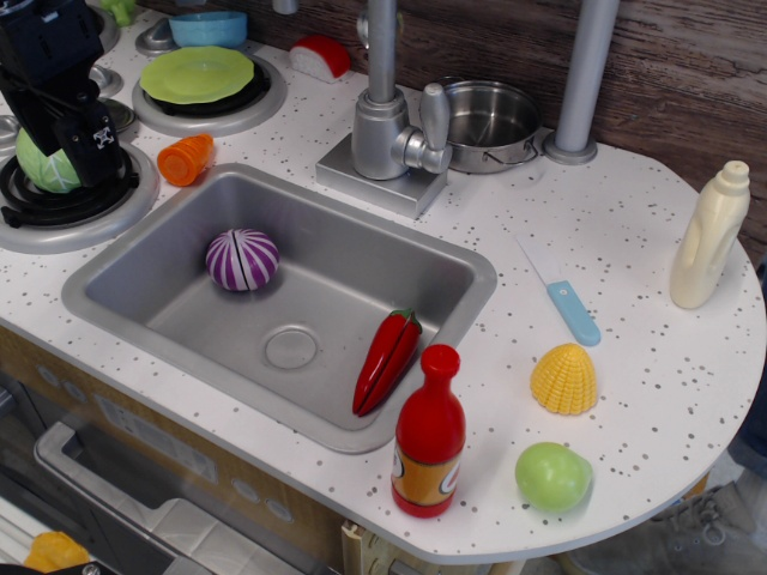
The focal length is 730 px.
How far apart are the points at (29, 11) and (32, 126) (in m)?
0.098
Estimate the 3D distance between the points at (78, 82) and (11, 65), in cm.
4.0
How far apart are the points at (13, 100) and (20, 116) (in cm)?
1.2
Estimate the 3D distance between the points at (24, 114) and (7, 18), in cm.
8.8
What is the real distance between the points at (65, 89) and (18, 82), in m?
0.031
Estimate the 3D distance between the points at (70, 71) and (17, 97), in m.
0.053
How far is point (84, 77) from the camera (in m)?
0.400
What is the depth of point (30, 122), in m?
0.448
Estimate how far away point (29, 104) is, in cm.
44.1
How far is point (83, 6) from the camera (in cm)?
39.5
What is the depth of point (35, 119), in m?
0.449
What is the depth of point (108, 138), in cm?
40.7
